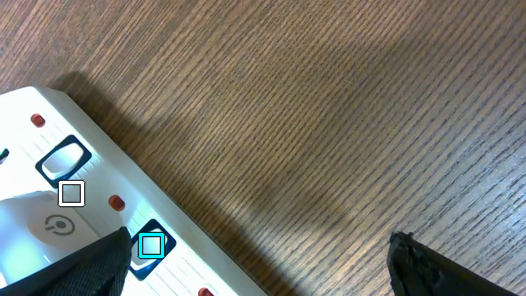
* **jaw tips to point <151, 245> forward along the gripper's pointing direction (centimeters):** 1.0
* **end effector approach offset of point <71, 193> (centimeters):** 2.1
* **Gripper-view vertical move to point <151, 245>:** down
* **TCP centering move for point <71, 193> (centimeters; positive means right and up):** (-8.0, 0.7)
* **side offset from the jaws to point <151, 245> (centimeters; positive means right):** -4.4
